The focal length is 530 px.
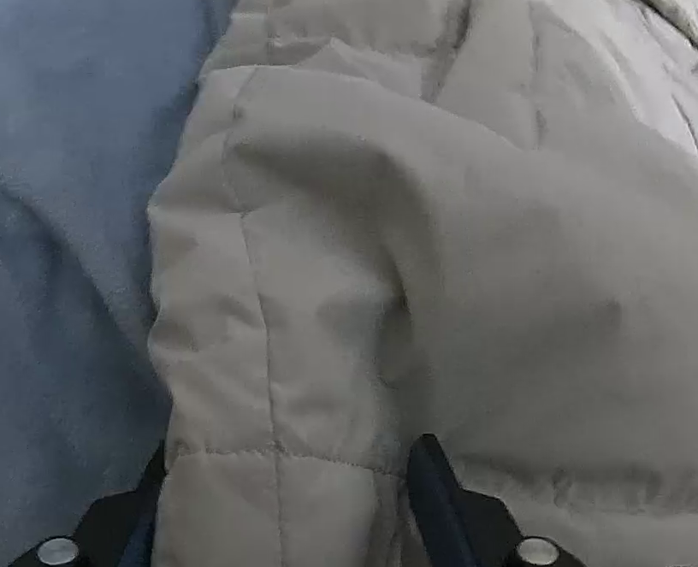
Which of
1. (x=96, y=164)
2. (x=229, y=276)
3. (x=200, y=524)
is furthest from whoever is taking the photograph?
(x=96, y=164)

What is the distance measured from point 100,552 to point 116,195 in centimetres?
10.9

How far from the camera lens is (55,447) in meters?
0.106

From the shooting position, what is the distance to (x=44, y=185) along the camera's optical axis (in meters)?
0.138

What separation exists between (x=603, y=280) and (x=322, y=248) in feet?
0.211

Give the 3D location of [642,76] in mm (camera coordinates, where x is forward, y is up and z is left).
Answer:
(226, 109, -153)

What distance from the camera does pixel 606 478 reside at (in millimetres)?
110

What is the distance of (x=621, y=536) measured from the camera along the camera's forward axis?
105 millimetres

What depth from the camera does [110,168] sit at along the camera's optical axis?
15.0 centimetres

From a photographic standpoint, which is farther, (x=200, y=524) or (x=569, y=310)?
(x=569, y=310)

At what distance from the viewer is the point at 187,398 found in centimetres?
9.2

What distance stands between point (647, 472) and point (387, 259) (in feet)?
0.274

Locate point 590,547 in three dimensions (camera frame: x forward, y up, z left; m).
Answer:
(0.104, -0.061, -0.059)

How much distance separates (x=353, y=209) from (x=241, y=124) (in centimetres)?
3.5

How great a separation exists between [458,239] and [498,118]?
0.059 meters

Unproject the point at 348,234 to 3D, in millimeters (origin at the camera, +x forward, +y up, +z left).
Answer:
(115, 11, 0)

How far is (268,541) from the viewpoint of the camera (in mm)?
86

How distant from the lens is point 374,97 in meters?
0.130

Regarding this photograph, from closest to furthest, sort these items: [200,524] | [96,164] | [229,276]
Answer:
1. [200,524]
2. [229,276]
3. [96,164]

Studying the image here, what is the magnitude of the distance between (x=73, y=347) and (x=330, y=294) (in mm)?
69

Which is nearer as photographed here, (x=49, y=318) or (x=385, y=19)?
(x=49, y=318)

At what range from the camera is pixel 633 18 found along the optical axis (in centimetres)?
30.3

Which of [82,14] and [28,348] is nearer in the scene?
[28,348]
